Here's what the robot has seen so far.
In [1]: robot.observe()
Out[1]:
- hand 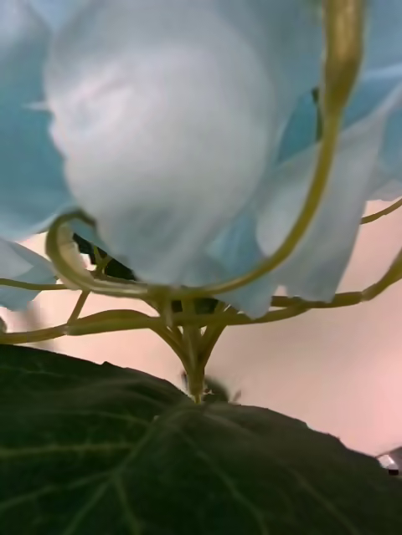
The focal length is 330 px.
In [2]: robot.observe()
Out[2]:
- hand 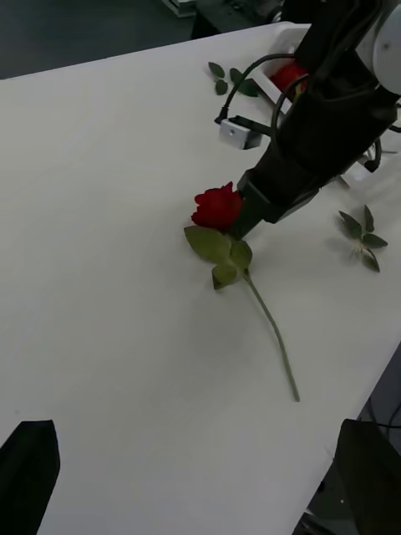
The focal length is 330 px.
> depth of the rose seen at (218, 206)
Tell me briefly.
Roughly 432 millimetres.
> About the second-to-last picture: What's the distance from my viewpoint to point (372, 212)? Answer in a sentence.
The depth is 353 millimetres.
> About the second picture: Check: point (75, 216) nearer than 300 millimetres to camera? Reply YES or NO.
NO.
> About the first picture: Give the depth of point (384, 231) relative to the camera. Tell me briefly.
Roughly 354 millimetres.
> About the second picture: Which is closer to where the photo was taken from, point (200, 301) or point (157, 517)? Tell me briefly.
Closer: point (157, 517)
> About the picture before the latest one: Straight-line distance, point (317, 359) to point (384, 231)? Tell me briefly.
About 156 millimetres apart.
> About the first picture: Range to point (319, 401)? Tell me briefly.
Approximately 356 millimetres.
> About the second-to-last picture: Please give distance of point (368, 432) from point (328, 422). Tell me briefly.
Close to 45 millimetres.
